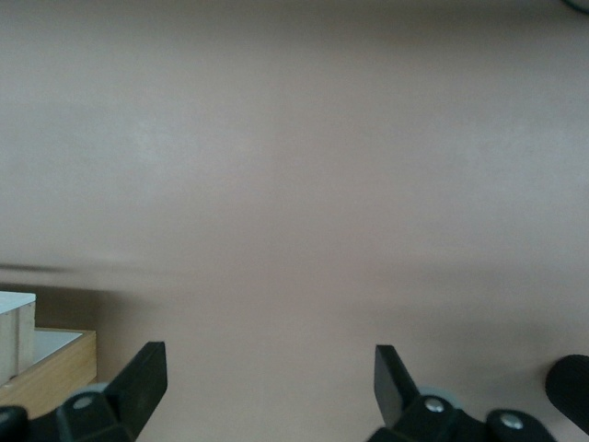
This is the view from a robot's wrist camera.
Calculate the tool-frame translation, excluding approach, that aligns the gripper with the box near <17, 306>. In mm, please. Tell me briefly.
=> Go 314mm to the left and 66mm down.
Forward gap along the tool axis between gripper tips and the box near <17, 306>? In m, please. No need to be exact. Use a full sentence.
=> In the gripper's forward direction, the gap from the tips to the box near <17, 306> measures 0.24m.
